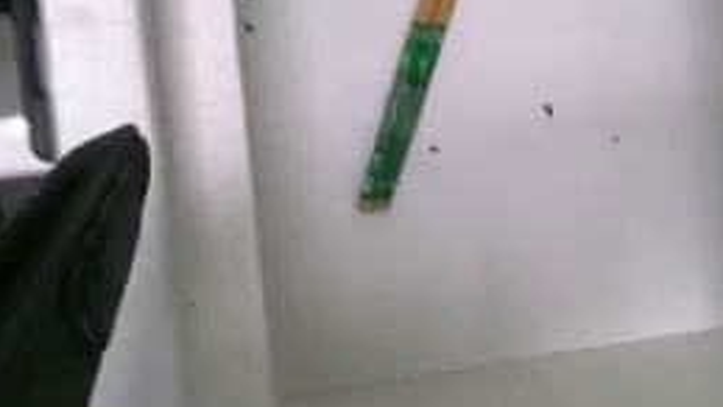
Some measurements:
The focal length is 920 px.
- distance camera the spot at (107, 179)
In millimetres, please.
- About 115 millimetres.
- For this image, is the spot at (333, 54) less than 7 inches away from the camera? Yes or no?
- No.
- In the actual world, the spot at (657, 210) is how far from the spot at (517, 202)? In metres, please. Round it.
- About 0.06 metres.
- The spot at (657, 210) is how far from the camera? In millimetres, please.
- About 369 millimetres.
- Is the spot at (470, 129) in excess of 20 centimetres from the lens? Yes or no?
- Yes.
